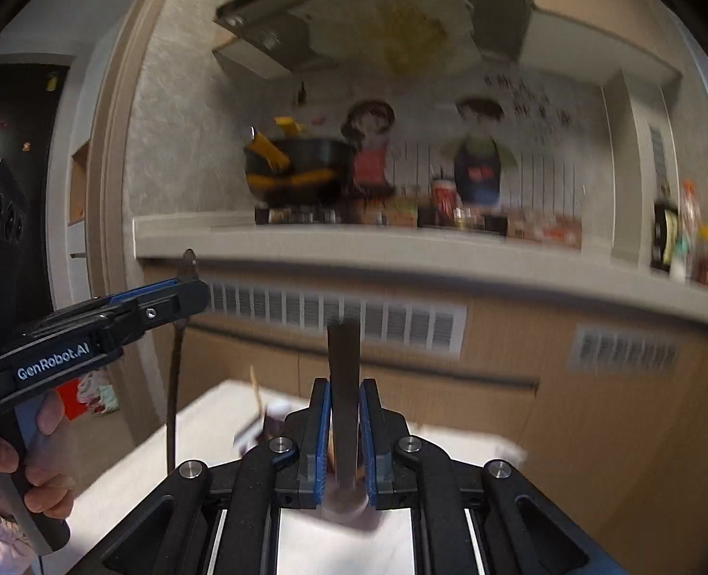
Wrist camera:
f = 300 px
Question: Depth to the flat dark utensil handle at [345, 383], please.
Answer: Depth: 10.6 centimetres.

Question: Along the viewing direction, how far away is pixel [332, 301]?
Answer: Estimated at 49.9 centimetres.

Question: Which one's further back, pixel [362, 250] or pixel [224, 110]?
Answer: Pixel [224, 110] sits farther back.

